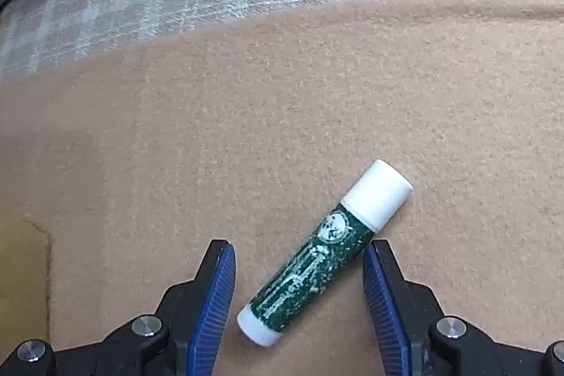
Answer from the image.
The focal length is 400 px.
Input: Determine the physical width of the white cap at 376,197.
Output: ~0.02 m
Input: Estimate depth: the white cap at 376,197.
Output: ~0.12 m
